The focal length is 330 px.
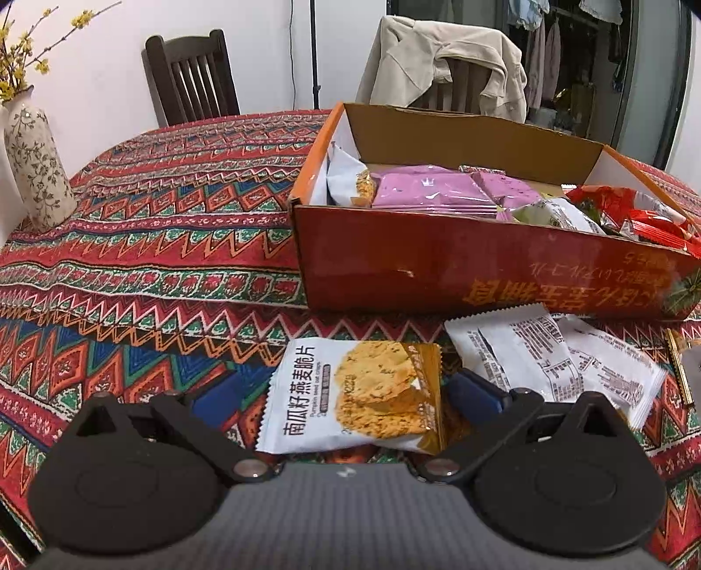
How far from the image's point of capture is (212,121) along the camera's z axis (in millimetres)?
542

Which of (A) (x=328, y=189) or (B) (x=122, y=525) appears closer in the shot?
(B) (x=122, y=525)

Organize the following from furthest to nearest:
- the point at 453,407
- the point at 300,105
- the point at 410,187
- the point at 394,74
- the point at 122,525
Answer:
the point at 300,105, the point at 394,74, the point at 410,187, the point at 453,407, the point at 122,525

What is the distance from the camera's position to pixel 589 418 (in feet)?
0.247

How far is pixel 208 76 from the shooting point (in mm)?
778

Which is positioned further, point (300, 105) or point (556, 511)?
point (300, 105)

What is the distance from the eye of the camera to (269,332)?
0.592 ft

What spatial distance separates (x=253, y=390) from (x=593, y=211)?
11.65 inches

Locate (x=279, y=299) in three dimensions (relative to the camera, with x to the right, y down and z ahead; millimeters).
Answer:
(-42, 5, 199)

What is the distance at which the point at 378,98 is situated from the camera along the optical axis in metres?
0.946

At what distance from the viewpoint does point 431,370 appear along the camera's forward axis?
0.144m

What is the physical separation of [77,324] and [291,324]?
16.5 cm

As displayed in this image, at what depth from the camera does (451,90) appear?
935 millimetres

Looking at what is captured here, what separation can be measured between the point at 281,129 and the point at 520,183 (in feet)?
1.180

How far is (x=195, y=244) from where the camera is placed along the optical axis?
9.65 inches

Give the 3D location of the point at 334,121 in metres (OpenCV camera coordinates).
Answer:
(-0.011, -0.140, 0.245)

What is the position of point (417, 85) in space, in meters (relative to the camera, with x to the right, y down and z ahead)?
(0.231, -0.678, 0.906)

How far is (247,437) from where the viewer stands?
0.445 feet

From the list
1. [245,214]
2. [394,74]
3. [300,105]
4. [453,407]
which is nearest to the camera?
[453,407]

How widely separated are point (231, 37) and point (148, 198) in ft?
3.273

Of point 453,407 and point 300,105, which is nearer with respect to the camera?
point 453,407

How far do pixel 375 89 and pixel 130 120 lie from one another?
75.3cm

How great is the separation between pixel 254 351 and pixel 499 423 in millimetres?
132
